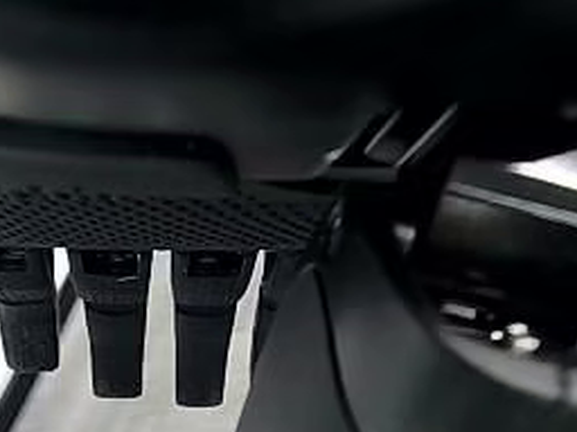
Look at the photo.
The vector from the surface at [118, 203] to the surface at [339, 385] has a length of 1.2in.
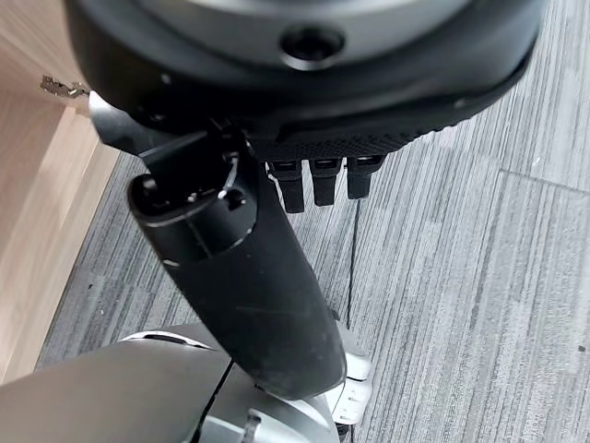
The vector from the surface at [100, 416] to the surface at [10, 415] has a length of 1.0in.
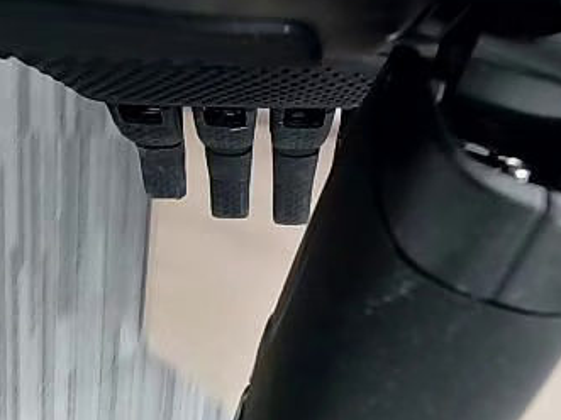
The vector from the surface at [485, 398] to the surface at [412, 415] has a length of 0.4in.
